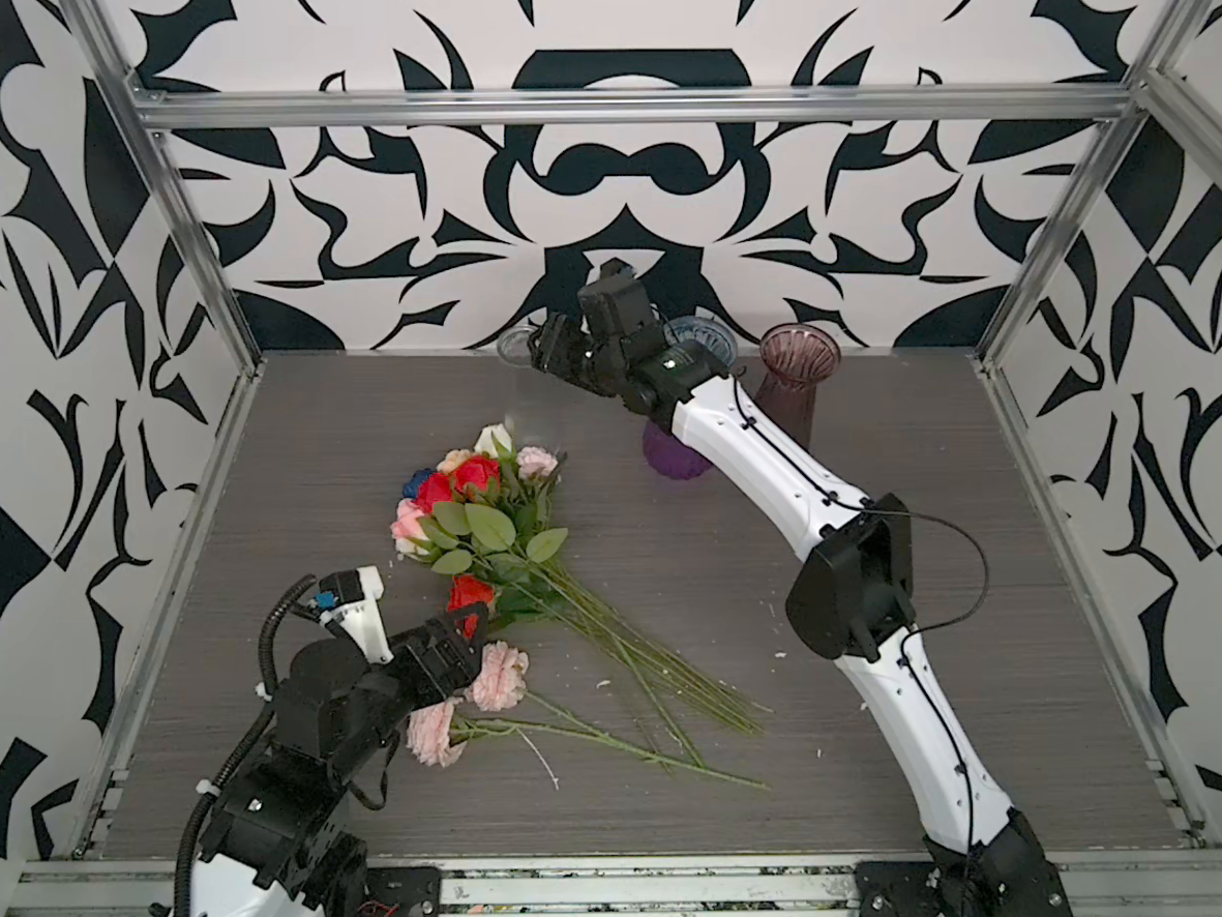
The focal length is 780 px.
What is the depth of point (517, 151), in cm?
102.4
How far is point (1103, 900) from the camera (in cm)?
77.2
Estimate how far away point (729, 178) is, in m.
1.062
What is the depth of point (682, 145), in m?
1.026
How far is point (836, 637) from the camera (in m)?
0.637
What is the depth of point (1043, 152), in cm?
102.6
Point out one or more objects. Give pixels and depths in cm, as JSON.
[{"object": "red rose stem", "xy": [467, 591], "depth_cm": 92.8}, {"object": "clear glass vase", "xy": [512, 348], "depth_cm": 93.4}, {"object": "pink peony flower stem", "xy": [499, 698], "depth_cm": 86.3}, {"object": "mixed artificial flower bouquet", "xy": [560, 659], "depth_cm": 91.8}, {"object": "aluminium front rail", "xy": [49, 915], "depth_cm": 77.0}]
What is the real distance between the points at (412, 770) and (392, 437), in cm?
49.9
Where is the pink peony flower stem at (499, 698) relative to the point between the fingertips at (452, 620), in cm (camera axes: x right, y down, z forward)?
4.1, 10.0, 6.2
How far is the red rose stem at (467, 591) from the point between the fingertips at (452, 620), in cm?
12.8
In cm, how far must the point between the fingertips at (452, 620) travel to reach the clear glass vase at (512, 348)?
32.5
